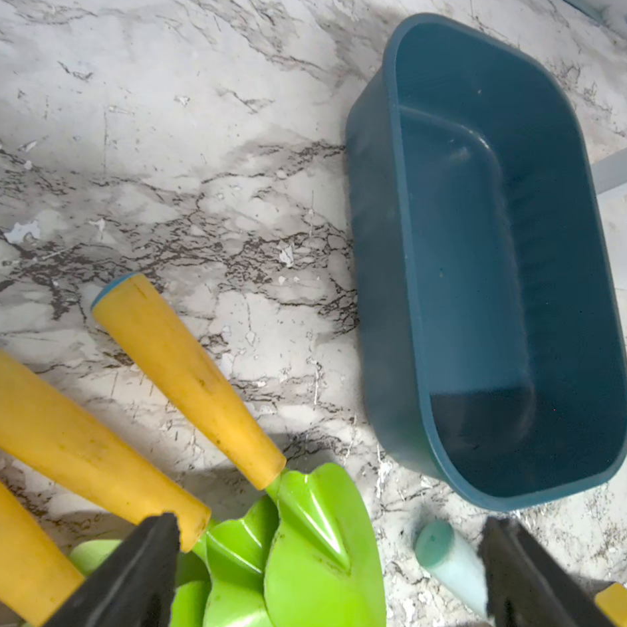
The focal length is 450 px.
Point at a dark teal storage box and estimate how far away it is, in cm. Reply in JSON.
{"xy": [497, 392], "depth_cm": 29.9}
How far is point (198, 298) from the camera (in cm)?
21.9
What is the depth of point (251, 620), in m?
0.174
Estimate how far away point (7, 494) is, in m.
0.151
